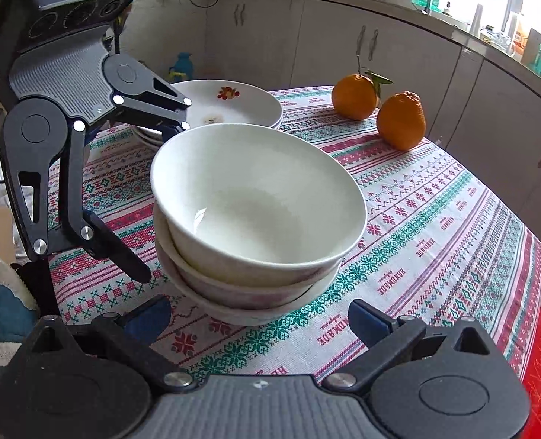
Operator: Quick one: depth of the surface at <148, 33> in inches?
Robot: 52.7
Operator: The surface at <258, 74>: more than 44 inches from the lens or not?
Robot: yep
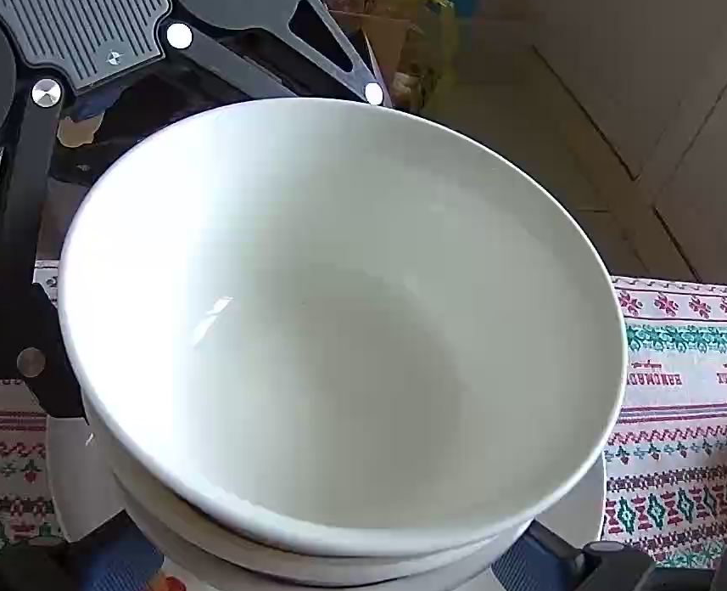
Operator: Quick one: depth of the surface at <686, 158> in inches?
Robot: 44.5
Operator: The surface at <100, 567>: more than 7 inches from the lens or not?
Robot: nope
